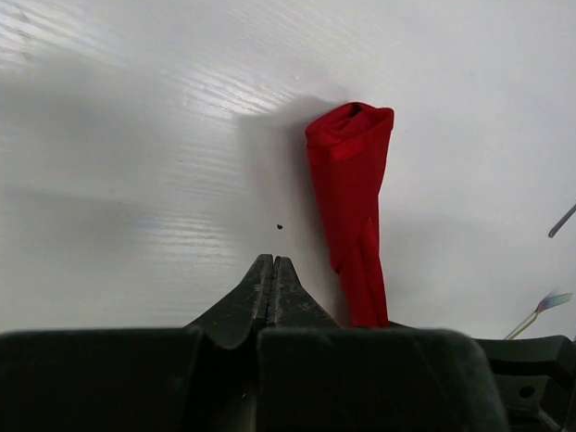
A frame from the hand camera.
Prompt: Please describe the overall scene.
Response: A rolled or folded red cloth lies on a pale, slightly glossy surface, with part of a dark gripper visible along the bottom of the view. Near the right edge, the end of a thin dark object and a slender item with a pale, colored tip are partly visible. A small dark speck is also present on the surface.

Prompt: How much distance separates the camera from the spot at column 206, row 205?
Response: 21.2 centimetres

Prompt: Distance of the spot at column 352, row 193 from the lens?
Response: 20.0 centimetres

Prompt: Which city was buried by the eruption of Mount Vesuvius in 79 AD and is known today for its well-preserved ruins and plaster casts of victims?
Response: The city was Pompeii.

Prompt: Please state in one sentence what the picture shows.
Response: The picture shows a red, cloth-like item resting on a light-colored surface in front of a black gripper.

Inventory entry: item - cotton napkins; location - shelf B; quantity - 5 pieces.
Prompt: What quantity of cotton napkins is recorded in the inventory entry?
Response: The recorded quantity is 5 pieces.

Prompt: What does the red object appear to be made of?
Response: Folded or rolled fabric

